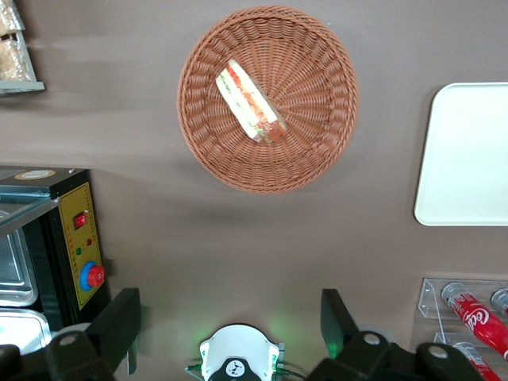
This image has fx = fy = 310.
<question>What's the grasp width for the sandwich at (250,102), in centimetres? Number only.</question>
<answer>5.2</answer>
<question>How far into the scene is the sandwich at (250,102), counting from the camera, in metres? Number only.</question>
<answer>0.452</answer>
